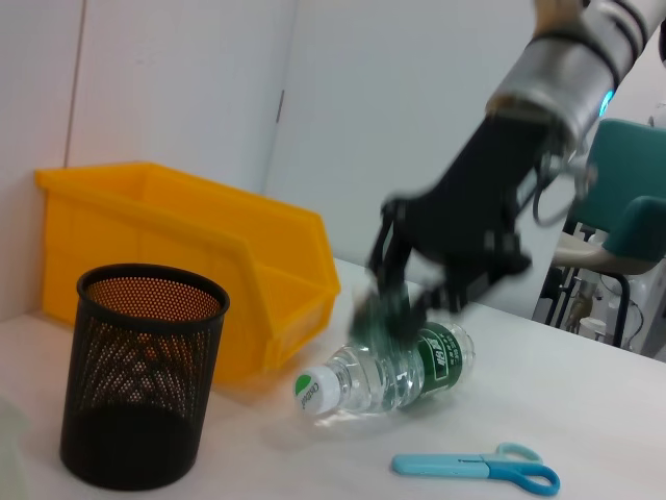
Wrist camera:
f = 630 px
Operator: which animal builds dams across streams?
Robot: the beaver
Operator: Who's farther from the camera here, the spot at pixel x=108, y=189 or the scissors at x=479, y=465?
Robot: the spot at pixel x=108, y=189
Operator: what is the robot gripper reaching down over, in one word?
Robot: bottle
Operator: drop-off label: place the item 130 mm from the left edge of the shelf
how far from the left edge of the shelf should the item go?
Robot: 130 mm
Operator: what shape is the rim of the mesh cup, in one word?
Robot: round
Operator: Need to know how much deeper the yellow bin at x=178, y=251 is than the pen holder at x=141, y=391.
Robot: ~0.122 m
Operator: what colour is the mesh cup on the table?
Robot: the mesh cup is black.
